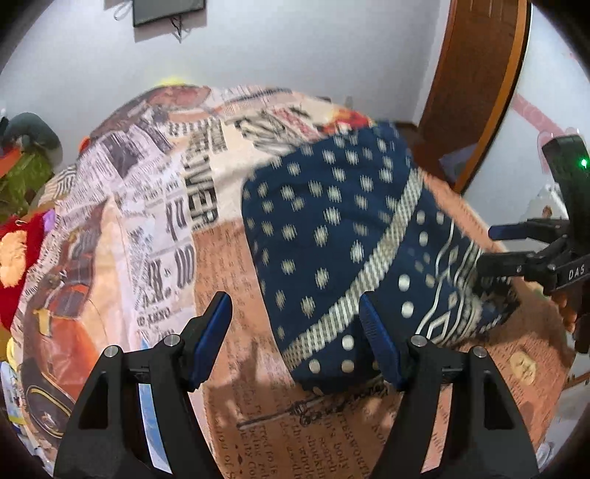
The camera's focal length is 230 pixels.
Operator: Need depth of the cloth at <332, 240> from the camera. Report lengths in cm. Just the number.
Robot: 16.5
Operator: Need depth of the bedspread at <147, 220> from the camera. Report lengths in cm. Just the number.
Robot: 28.9
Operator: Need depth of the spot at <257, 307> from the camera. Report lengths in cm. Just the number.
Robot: 22.2
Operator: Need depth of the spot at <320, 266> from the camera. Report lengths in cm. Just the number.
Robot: 15.9
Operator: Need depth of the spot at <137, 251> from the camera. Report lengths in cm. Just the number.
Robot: 27.8
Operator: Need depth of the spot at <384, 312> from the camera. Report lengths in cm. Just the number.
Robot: 9.4
